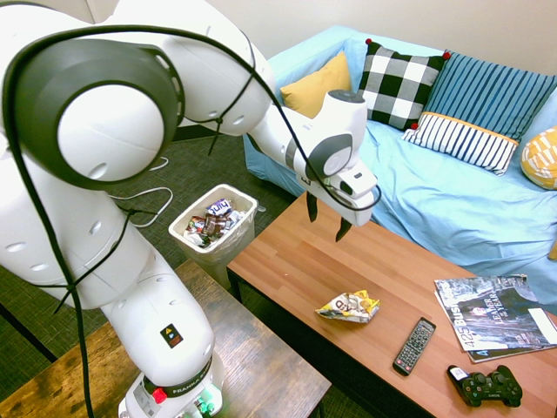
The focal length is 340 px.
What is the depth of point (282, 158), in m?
0.604
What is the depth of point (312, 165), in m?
0.566
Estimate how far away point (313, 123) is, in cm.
57.7
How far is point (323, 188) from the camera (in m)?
0.750
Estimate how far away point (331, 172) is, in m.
0.593
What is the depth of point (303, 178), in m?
0.795
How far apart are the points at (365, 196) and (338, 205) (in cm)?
7.2
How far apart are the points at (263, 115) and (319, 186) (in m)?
0.378
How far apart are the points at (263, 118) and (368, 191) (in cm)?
34.8
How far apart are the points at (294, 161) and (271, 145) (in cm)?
5.8
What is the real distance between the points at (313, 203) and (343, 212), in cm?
10.6
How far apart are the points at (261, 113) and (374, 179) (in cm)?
35.3
